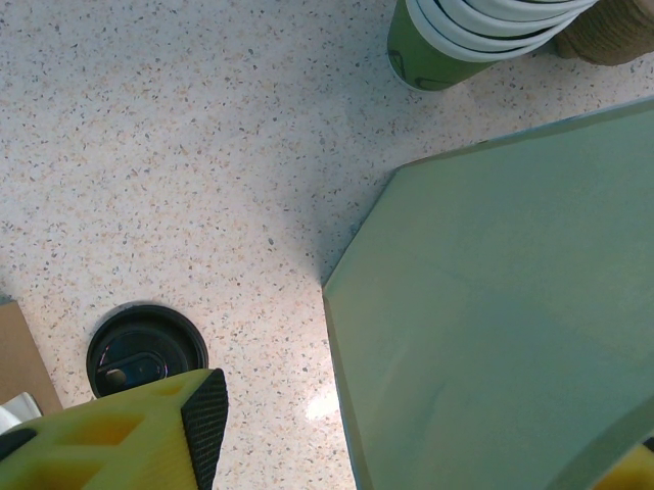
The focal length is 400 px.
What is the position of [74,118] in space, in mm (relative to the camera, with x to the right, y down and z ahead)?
(-185, -92, 288)

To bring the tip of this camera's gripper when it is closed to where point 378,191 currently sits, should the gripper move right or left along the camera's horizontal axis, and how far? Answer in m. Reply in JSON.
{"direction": "right", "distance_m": 0.038}

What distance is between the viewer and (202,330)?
0.308 m

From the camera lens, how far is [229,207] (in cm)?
30.1

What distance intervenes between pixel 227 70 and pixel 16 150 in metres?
0.165

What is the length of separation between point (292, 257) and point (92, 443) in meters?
0.241

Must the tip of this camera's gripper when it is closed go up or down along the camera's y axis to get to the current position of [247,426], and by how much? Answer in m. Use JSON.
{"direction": "down", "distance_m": 0.111}

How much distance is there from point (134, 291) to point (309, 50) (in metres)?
0.225

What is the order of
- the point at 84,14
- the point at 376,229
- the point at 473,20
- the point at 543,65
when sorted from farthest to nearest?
the point at 543,65, the point at 84,14, the point at 376,229, the point at 473,20

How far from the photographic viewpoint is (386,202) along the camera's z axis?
0.277 m

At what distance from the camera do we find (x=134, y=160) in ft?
0.964

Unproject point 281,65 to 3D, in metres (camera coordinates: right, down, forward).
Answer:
(-0.034, -0.133, 0.294)

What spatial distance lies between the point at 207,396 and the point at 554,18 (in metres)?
0.189

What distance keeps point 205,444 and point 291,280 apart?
227 mm

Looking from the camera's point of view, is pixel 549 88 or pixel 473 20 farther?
pixel 549 88

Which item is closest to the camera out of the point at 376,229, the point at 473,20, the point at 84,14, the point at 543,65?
the point at 473,20

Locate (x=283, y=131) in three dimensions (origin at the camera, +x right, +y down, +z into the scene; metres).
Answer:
(-0.033, -0.085, 0.298)

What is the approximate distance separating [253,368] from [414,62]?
0.248 m

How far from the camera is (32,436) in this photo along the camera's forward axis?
0.061 meters

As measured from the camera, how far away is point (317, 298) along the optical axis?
0.311 metres

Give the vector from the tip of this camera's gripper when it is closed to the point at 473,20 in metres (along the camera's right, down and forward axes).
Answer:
(0.061, -0.130, 0.075)

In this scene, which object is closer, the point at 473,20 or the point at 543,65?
the point at 473,20

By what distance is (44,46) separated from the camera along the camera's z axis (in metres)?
0.283

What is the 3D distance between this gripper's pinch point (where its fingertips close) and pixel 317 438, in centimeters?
25.9

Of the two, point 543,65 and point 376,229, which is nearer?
point 376,229

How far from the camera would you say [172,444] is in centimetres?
6.5

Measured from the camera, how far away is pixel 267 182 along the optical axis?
0.987 ft
